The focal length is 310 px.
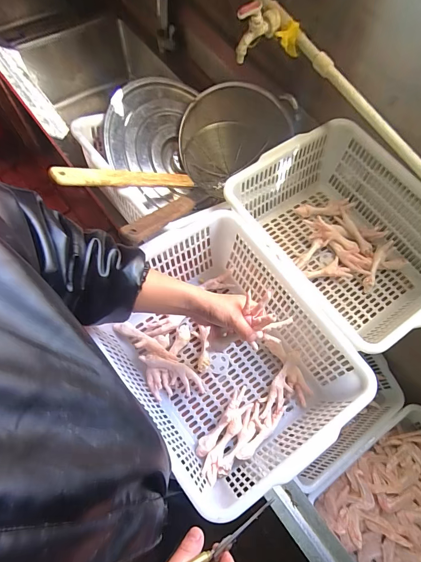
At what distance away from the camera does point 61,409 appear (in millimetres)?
228

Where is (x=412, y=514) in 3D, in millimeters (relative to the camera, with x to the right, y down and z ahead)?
(595, 688, 760)

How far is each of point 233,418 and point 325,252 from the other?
1.661 feet

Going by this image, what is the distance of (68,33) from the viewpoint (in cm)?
142.5

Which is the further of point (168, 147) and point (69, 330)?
point (168, 147)

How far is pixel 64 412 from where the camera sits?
22.9 centimetres

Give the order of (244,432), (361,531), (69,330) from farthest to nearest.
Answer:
(361,531)
(244,432)
(69,330)

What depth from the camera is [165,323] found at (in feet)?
2.357

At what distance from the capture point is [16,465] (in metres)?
0.173

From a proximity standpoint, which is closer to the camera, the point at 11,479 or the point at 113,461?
the point at 11,479

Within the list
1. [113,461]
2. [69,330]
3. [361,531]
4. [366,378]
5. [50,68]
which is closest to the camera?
[113,461]

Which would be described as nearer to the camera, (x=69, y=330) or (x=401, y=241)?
(x=69, y=330)

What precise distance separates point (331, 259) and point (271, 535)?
1.257 m

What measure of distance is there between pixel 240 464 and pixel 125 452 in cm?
42.1

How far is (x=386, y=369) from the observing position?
94.8cm

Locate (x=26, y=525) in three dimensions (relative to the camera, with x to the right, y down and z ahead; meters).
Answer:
(-0.107, 0.143, 0.161)

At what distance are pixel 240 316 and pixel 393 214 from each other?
0.550 m

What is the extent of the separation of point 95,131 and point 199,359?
0.631 metres

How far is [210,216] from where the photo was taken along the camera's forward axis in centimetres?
71.1

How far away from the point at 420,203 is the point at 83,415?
83.4cm

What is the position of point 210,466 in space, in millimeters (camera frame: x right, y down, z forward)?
(0, 377, 561)

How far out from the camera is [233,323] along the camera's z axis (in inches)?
20.64

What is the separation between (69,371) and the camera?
252 millimetres
